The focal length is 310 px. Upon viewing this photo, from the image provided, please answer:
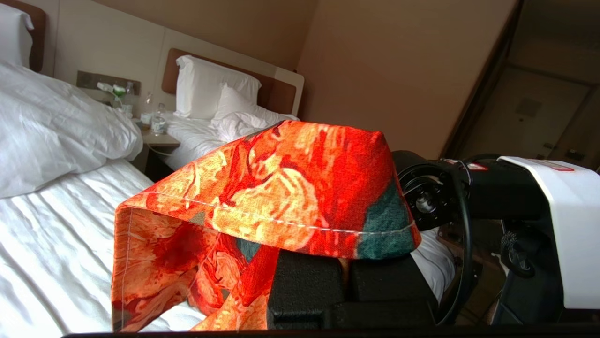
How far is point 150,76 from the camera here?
1.92 m

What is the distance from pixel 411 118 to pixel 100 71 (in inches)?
88.20

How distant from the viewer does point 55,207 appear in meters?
0.79

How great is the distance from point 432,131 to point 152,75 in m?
2.13

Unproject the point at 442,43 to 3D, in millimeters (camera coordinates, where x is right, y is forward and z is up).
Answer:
(1126, 2354, 1008)

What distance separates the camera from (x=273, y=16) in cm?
254.1

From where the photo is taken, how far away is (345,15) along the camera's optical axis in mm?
2763

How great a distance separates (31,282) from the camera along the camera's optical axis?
1.881 ft

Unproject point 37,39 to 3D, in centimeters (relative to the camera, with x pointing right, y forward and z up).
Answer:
(-121.1, 140.4, 62.0)

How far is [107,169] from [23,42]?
2.362 ft

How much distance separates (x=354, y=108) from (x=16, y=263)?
102.17 inches

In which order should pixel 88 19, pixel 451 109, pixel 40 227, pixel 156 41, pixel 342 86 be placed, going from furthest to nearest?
pixel 342 86 → pixel 451 109 → pixel 156 41 → pixel 88 19 → pixel 40 227

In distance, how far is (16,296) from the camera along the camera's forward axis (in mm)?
539

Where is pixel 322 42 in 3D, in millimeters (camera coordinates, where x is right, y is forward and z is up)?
(234, 2926, 1259)

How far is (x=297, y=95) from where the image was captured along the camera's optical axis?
276.8 centimetres

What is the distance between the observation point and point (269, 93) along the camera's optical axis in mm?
2864

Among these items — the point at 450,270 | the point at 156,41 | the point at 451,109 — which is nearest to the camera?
the point at 450,270

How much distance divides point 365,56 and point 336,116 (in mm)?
594

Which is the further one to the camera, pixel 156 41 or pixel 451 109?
pixel 451 109

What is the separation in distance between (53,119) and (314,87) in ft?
8.01

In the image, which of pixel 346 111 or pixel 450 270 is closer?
pixel 450 270

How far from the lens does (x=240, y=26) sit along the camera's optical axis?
2320 millimetres

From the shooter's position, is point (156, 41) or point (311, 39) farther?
point (311, 39)
